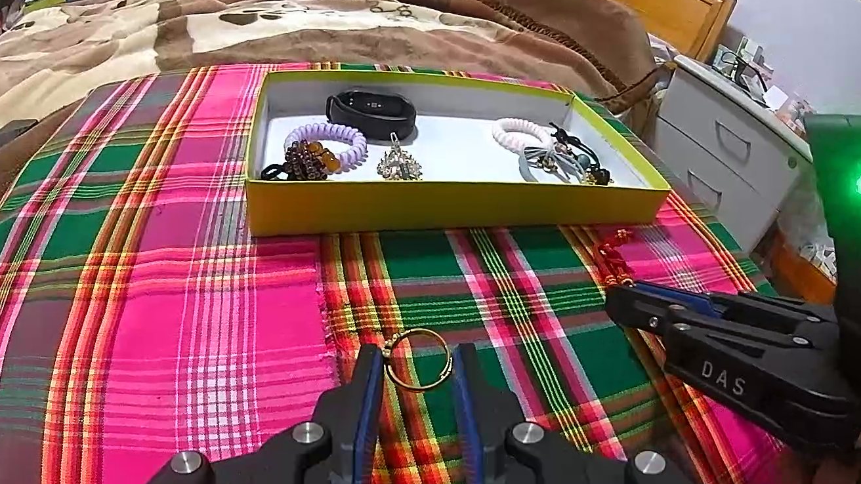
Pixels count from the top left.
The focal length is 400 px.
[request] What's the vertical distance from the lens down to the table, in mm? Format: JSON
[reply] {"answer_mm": 142}
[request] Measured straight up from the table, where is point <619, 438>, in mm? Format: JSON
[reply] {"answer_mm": 0}
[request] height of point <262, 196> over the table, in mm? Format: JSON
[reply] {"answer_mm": 26}
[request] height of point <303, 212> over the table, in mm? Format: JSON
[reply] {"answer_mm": 15}
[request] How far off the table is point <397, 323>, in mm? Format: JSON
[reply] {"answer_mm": 0}
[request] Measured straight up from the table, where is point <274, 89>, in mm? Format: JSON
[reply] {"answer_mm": 19}
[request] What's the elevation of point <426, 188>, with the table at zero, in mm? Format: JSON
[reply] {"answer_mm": 29}
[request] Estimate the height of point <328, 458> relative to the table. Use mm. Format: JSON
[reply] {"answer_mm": 60}
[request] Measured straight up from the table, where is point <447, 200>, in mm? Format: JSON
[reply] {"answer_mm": 21}
